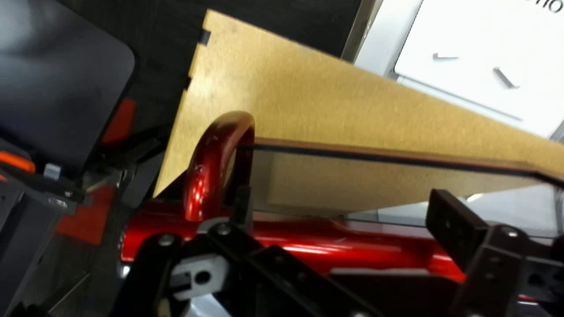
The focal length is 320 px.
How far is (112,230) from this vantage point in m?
1.30

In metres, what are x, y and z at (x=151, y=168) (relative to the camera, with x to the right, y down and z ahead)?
(-0.458, 0.031, 1.135)

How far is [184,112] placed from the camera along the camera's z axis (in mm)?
413

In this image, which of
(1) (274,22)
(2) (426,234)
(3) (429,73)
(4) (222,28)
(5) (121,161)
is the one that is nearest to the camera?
(2) (426,234)

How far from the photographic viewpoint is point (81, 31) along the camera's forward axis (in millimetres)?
331

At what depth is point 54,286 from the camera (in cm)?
136.5

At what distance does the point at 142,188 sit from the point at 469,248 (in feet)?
3.85

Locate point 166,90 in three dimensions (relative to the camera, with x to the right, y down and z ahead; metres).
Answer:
(-0.418, -0.250, 1.169)

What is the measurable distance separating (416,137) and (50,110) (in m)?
0.43

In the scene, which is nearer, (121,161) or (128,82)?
(128,82)

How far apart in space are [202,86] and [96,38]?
12.1cm

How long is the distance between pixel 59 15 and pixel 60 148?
0.14m

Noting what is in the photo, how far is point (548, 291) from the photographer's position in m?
0.11

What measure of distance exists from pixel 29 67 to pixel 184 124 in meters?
0.17

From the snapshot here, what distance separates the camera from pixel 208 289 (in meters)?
0.12

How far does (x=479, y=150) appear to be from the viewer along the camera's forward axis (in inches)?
16.95

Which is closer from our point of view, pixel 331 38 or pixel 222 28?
pixel 222 28

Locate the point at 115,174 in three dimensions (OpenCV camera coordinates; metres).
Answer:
(-0.211, 0.019, 0.411)

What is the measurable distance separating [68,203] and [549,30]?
840 mm

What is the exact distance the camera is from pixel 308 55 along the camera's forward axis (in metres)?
0.39

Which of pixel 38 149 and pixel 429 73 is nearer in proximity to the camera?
pixel 38 149

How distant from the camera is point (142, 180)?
1144 mm

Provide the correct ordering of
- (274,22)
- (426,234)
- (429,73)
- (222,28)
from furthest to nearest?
(274,22) > (429,73) > (222,28) > (426,234)
